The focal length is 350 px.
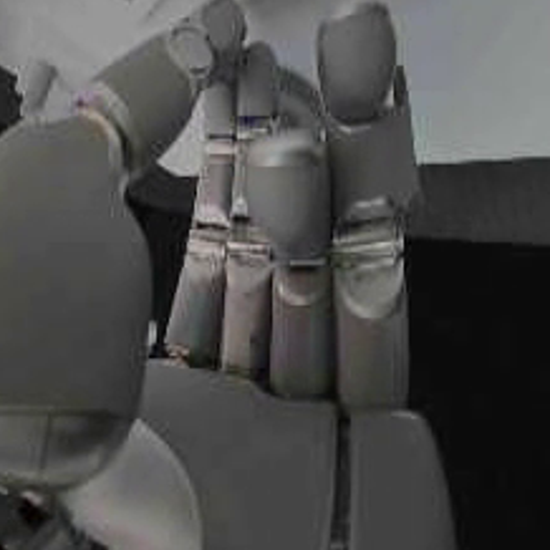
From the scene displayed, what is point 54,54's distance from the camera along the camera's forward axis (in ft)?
0.565

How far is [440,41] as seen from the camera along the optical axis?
0.119 m

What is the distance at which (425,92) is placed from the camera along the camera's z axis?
0.148m

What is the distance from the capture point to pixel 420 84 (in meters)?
0.145

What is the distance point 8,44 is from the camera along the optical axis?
18.9cm

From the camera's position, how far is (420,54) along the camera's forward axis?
128 millimetres

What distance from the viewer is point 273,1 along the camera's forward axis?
4.70 inches

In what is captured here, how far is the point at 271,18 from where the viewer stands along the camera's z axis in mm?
129
